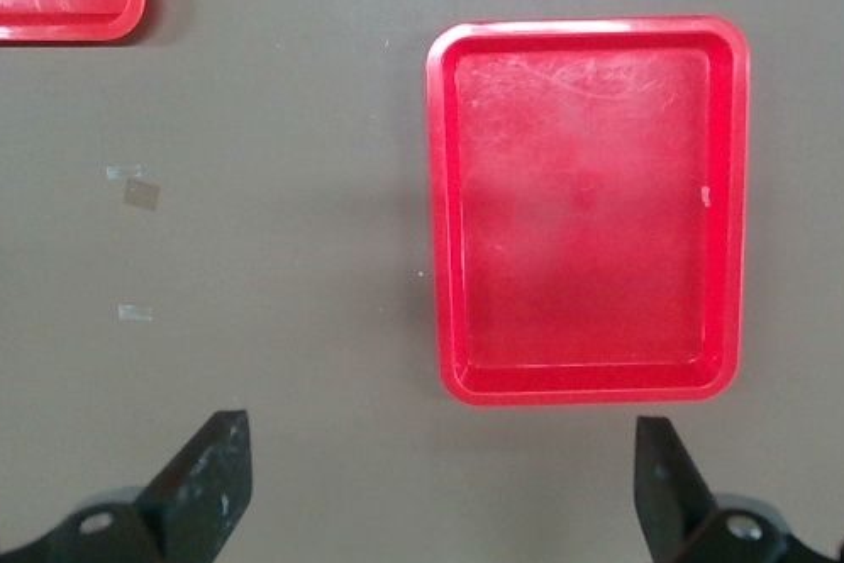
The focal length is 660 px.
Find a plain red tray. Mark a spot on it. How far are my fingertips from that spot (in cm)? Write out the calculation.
Where the fingertips would meet: at (449, 429), depth ≈ 16.4 cm
Plain red tray: at (590, 214), depth ≈ 58.1 cm
Ahead = object depth - fingertip depth = 58.1 - 16.4 = 41.7 cm
Right of the fingertips ≈ 9.8 cm
Down from the fingertips ≈ -3.9 cm
Total distance = √(ahead² + right² + down²) = √(41.7² + 9.8² + (-3.9)²) = 43.0 cm
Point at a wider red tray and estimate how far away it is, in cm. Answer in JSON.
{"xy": [48, 27], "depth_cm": 54.3}
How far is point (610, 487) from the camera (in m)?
0.626
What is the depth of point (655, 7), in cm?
55.2
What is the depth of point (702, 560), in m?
0.097
